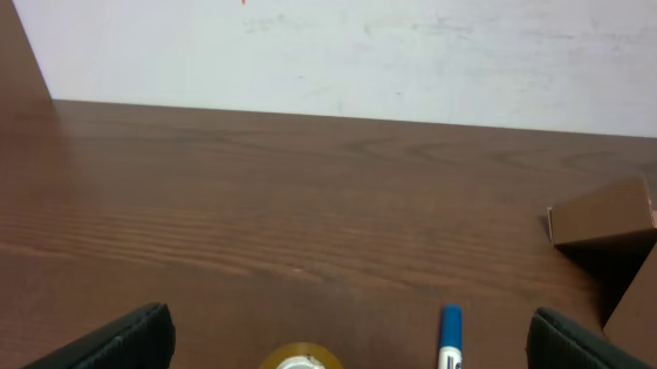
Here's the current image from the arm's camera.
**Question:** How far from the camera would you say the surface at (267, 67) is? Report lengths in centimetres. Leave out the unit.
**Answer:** 58.0

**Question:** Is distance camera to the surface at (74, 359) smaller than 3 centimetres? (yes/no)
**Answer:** no

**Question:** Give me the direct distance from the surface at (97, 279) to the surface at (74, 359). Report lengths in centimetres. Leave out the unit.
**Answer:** 30.0

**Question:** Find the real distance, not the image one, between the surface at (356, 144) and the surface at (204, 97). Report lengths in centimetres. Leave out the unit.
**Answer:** 27.0

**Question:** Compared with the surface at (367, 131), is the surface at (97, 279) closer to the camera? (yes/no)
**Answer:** yes

